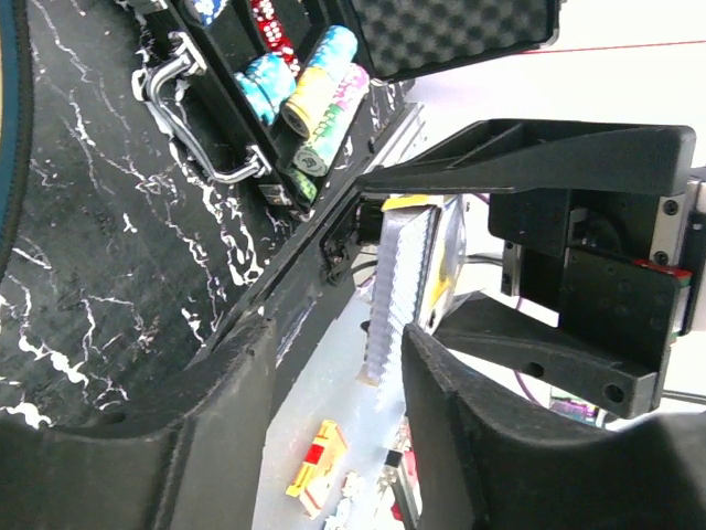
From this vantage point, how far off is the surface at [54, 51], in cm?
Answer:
The depth is 28 centimeters.
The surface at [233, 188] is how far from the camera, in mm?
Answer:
The camera is 430 millimeters from the surface at [233, 188].
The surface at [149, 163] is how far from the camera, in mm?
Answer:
The depth is 345 millimeters.
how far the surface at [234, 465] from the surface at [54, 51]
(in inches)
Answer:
I get 11 inches.
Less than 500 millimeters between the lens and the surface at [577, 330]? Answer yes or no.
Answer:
Yes
